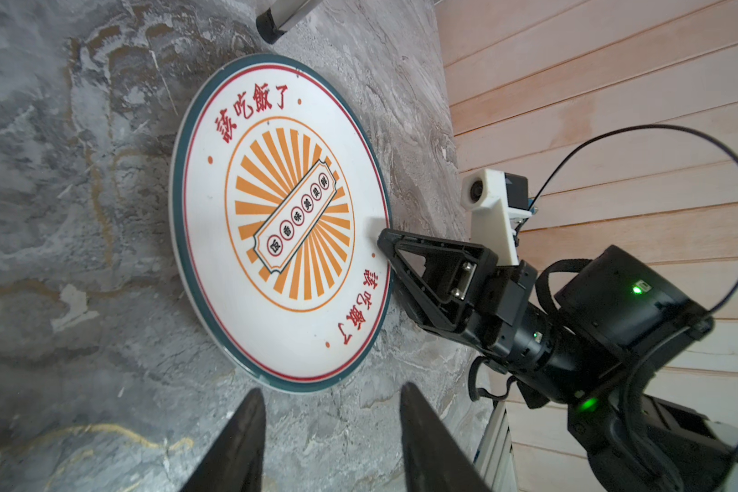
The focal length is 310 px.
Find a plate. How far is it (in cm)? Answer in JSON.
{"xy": [279, 209], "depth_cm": 18.0}
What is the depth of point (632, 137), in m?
0.428
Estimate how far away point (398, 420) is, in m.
0.255
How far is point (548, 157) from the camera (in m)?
0.482
